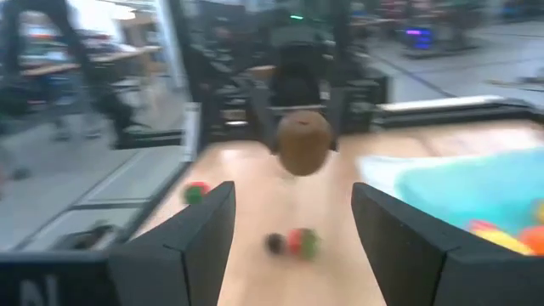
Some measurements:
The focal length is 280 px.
fingertips—the held kiwi at pixel x=303, y=143 distance, in cm? Tell me briefly.
Answer: The distance separating the held kiwi at pixel x=303, y=143 from the fingertips is 13.9 cm.
fingertips—the tupperware at pixel x=463, y=189 distance, in cm? Tell me briefly.
Answer: The distance separating the tupperware at pixel x=463, y=189 from the fingertips is 32.7 cm.
